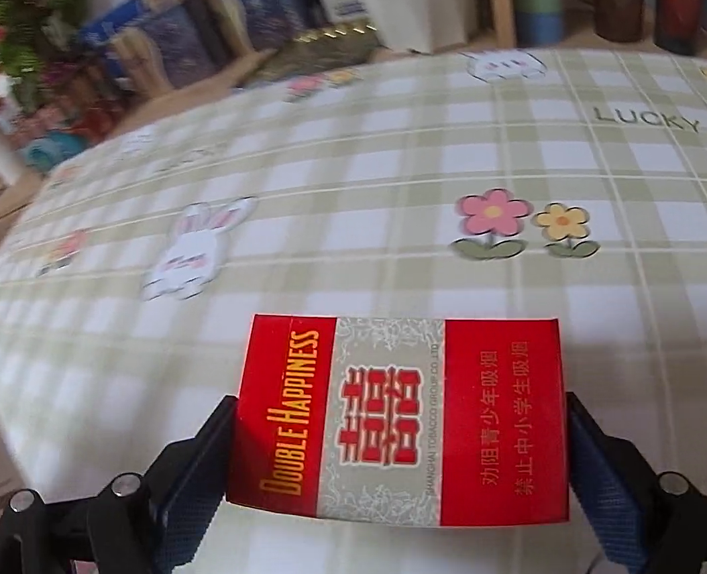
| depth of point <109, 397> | 23 centimetres |
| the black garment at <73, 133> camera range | not visible |
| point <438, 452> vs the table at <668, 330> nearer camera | point <438, 452> |
